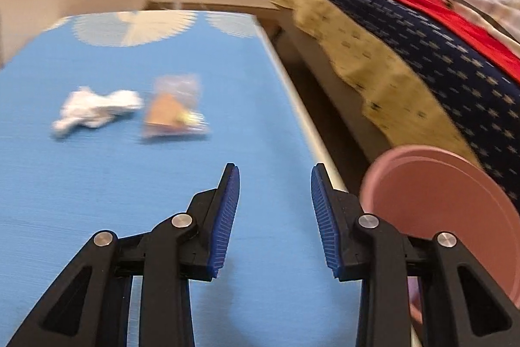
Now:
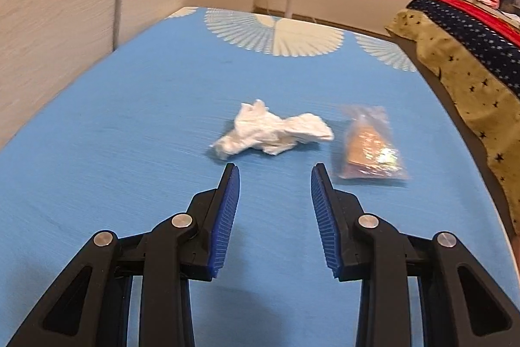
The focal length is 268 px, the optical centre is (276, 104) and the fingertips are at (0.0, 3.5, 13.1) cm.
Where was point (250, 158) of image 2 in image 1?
[81, 133]
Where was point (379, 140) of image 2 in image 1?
[180, 101]
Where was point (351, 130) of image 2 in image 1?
[158, 97]
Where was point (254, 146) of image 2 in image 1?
[80, 123]
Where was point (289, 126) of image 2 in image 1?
[104, 102]
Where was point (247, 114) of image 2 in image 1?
[74, 99]
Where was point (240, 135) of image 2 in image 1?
[66, 115]
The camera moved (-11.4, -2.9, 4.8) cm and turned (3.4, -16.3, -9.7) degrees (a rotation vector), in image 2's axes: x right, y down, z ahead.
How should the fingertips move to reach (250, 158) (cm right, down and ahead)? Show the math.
Match in image 1: (81, 133)
Lens distortion: too large to triangulate
Depth ≈ 21.6 cm
Right of the camera = (x - centre x) · depth / focal length = (250 - 276) · 21.6 / 268 = -2.1 cm
Down from the camera = (y - centre y) · depth / focal length = (158 - 104) · 21.6 / 268 = 4.4 cm
Offset = (right, down, depth) - fingertips = (-2.1, 4.4, 21.6) - (0.0, 3.5, 13.1) = (-2.1, 0.9, 8.5) cm
Is that point where the fingertips would close? no
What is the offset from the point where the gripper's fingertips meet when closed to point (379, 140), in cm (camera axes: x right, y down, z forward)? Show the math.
Match in image 1: (180, 101)
Lens distortion: too large to triangulate
Depth ≈ 22.1 cm
Right of the camera ≈ 9.0 cm
Down from the camera ≈ 3.1 cm
Offset = (right, down, depth) - fingertips = (9.0, 3.1, 22.1) - (0.0, 3.5, 13.1) = (9.0, -0.4, 9.0) cm
Is that point where the fingertips would close? no
